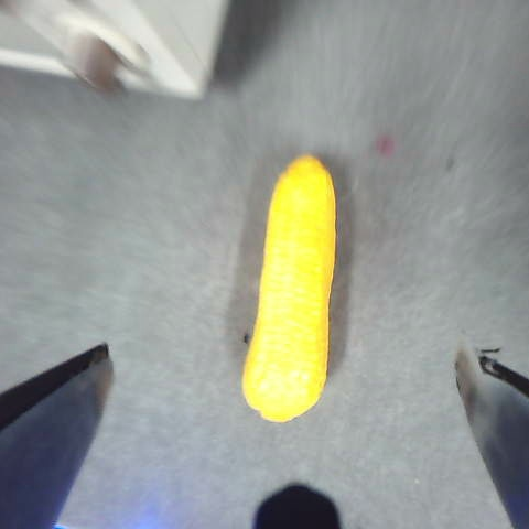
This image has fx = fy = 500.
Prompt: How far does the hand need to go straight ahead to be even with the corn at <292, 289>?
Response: Estimated 112 millimetres.

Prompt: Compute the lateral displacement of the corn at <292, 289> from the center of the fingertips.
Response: 2 millimetres right to line up with the corn at <292, 289>.

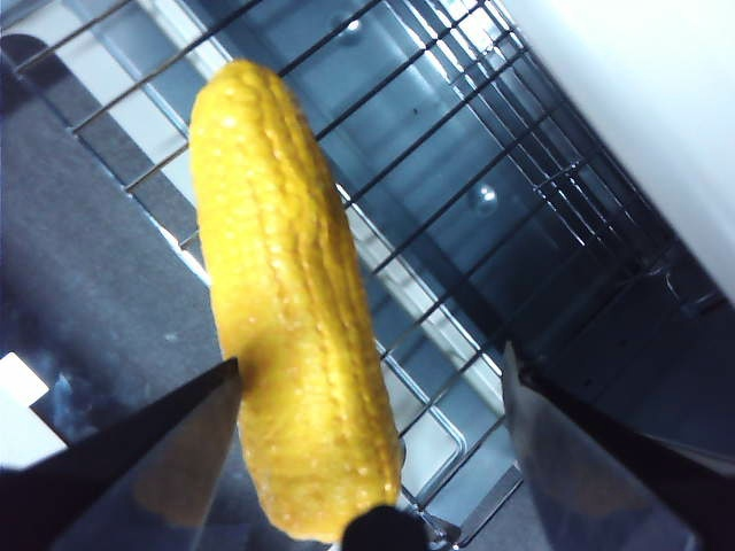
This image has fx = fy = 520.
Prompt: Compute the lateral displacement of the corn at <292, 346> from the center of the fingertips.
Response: 19 millimetres left to line up with the corn at <292, 346>.

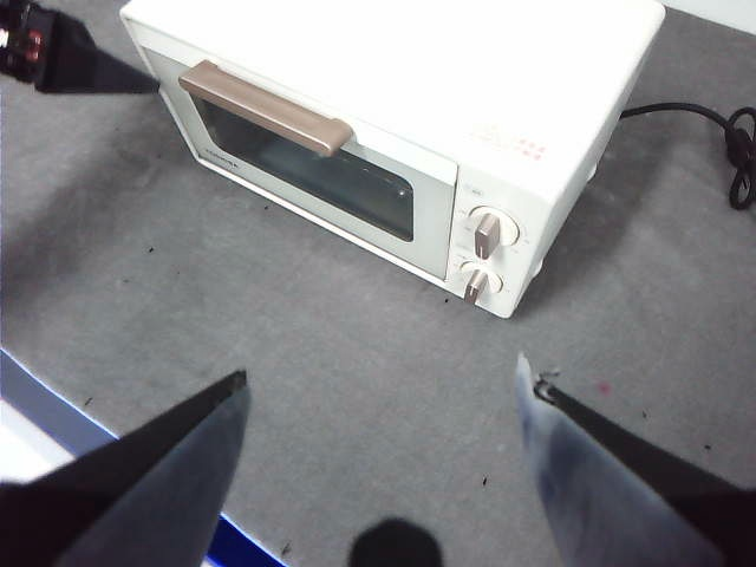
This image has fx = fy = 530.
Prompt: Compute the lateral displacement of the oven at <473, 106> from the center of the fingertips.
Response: 56 millimetres right to line up with the oven at <473, 106>.

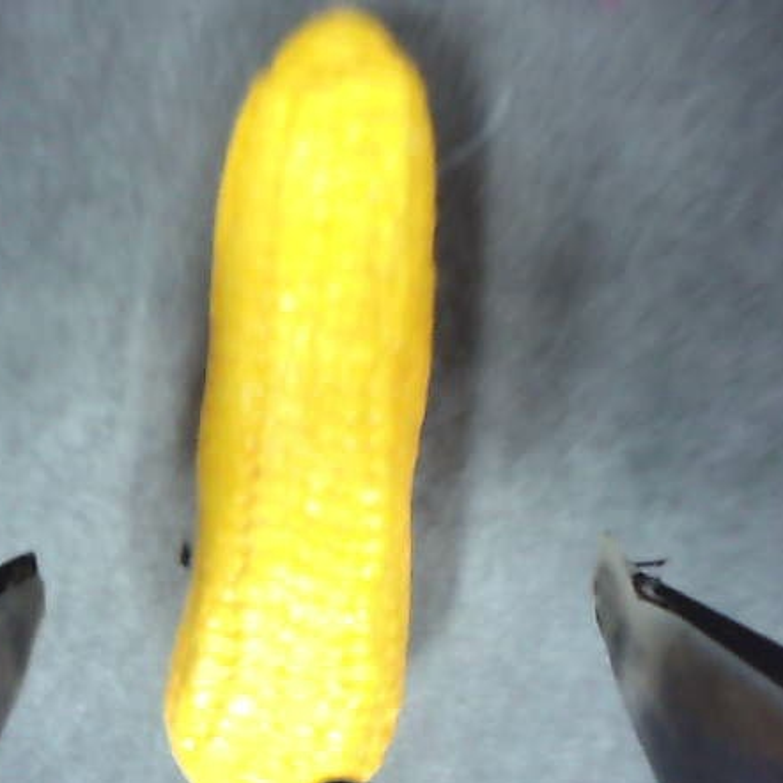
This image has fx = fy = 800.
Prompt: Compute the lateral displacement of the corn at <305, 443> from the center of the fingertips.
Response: 3 millimetres left to line up with the corn at <305, 443>.

